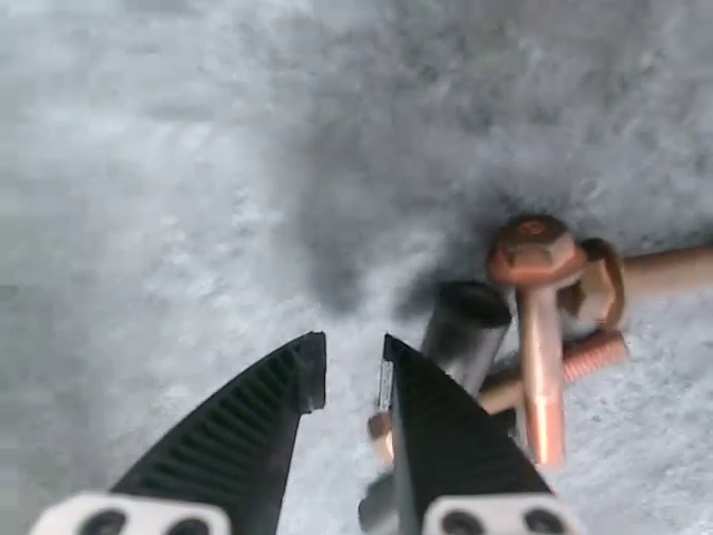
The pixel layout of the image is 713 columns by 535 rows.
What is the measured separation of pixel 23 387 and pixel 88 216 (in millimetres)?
65

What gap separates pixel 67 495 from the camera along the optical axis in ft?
0.569

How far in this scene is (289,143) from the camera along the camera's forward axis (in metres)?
0.098

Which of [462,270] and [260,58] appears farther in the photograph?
[462,270]

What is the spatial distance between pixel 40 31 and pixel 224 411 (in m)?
0.073

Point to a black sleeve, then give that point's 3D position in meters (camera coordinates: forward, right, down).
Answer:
[462, 323], at (0.113, 0.022, 0.013)

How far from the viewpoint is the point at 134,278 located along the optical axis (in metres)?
0.117

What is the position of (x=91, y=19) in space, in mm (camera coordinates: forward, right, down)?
(82, -45, -41)

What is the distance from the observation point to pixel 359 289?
124mm

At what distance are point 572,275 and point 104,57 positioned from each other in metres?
0.097

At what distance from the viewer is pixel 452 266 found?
4.75 inches

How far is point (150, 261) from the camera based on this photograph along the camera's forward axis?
0.114 meters

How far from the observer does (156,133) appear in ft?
0.312

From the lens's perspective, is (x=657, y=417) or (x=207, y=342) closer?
(x=207, y=342)

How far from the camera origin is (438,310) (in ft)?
0.393

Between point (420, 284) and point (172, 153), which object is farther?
point (420, 284)

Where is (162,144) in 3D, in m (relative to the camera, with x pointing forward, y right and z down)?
(0.097, -0.039, -0.024)

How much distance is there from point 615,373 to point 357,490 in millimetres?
98
